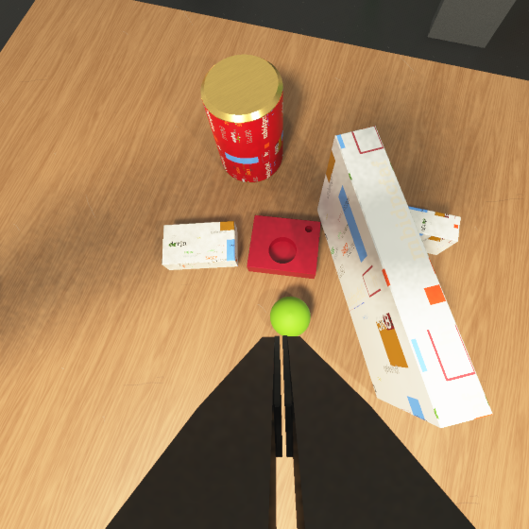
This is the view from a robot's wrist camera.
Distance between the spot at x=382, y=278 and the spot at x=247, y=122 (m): 0.17 m
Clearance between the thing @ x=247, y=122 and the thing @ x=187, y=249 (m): 0.06 m
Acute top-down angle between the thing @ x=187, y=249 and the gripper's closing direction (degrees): 1°
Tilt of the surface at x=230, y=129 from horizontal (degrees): 90°
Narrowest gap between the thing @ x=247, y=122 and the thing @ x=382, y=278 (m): 0.07 m
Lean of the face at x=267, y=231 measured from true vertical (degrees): 90°
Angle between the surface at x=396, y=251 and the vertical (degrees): 90°
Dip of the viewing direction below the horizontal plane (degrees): 74°
